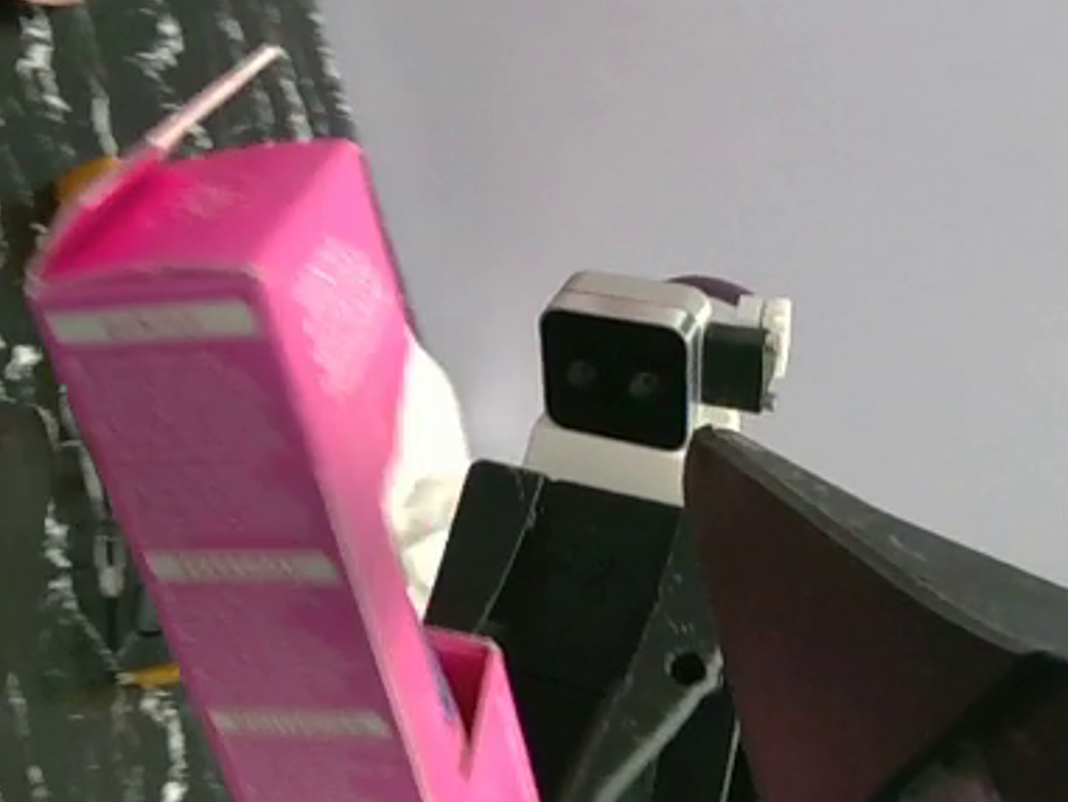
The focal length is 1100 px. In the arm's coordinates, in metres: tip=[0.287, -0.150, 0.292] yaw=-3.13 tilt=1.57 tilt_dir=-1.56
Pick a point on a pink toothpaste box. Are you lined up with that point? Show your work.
Pink toothpaste box: at (217, 293)
Where the gripper would land if lowered straight down: (371, 446)
Gap right in the image ≈ -0.037 m
Gap up in the image ≈ -0.002 m
Image right, in the arm's axes = (cos(yaw), sin(yaw)) = (cos(-3.13), sin(-3.13)) = (-1.000, -0.012)
Image up, in the arm's axes = (-sin(yaw), cos(yaw)) = (0.012, -1.000)
Move = gap right * image right + gap up * image up = -0.037 * (-1.000, -0.012) + (-0.002) * (0.012, -1.000) = (0.037, 0.002) m
Target = tip + move = (0.287, -0.150) + (0.037, 0.002) = (0.324, -0.148) m
Length of the move = sqrt(0.037^2 + 0.002^2) = 0.037 m
Lined up (within 0.02 m)? 0.037 >= 0.02, so no
